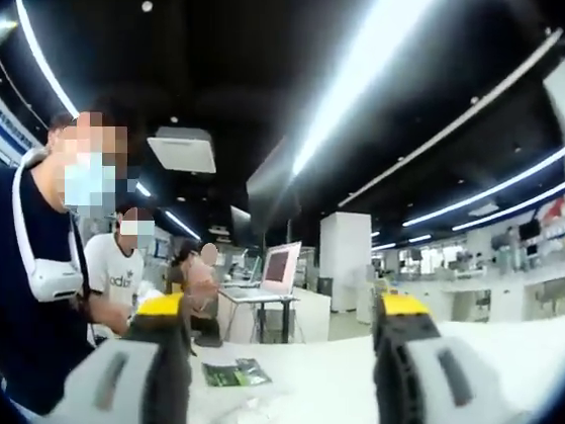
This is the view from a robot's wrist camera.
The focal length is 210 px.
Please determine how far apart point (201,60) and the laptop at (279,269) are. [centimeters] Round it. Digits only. 203
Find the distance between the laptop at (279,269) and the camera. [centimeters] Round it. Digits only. 104
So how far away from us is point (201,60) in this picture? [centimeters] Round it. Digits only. 160
